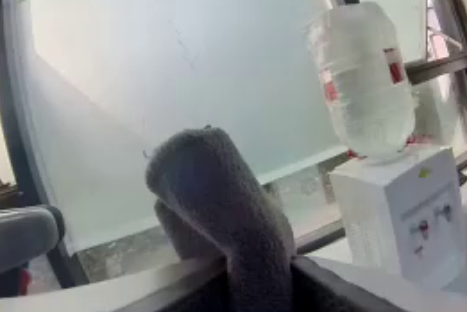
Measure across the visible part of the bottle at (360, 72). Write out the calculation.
Physical size ~ 46.2 cm
Edge pixels: (343, 5), (384, 160)
Size in pixels = sqrt((384 - 343)**2 + (160 - 5)**2) = 160 px
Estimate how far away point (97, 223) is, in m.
1.122
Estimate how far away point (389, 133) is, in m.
0.722
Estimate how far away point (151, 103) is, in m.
1.189
